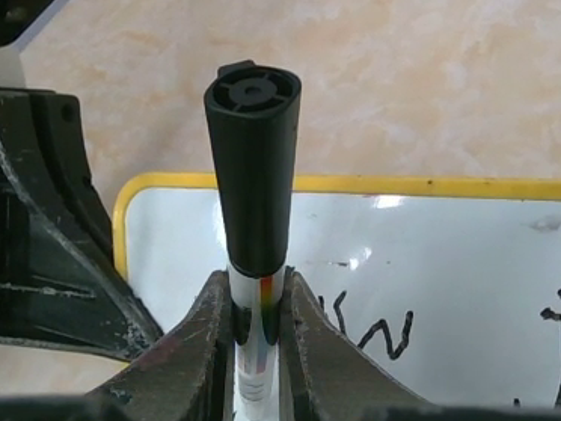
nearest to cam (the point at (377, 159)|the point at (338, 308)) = The point at (338, 308).
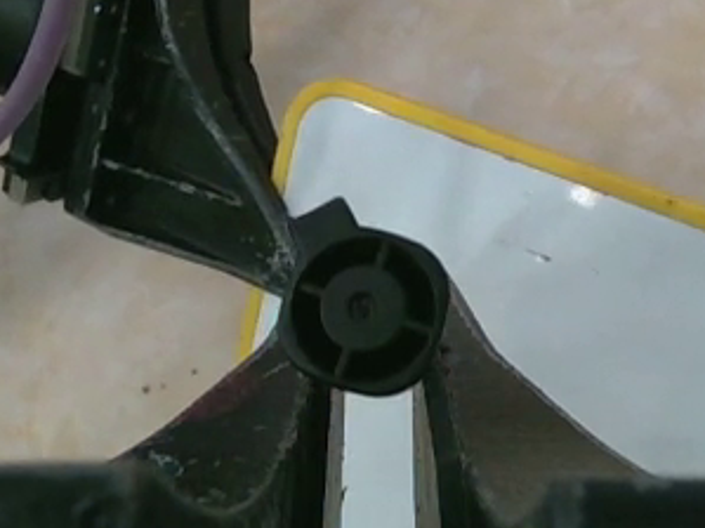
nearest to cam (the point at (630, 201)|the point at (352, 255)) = The point at (352, 255).
